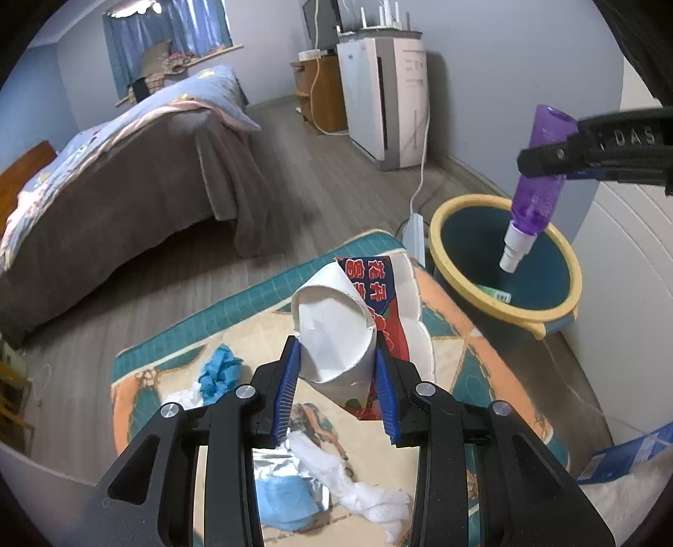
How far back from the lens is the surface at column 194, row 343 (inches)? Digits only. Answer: 11.9
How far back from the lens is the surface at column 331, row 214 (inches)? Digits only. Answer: 33.0
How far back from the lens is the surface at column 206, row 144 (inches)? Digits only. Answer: 20.4
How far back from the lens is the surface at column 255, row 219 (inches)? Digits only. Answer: 30.2
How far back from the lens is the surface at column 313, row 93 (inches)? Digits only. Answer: 46.9
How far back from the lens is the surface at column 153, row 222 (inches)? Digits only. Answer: 24.2
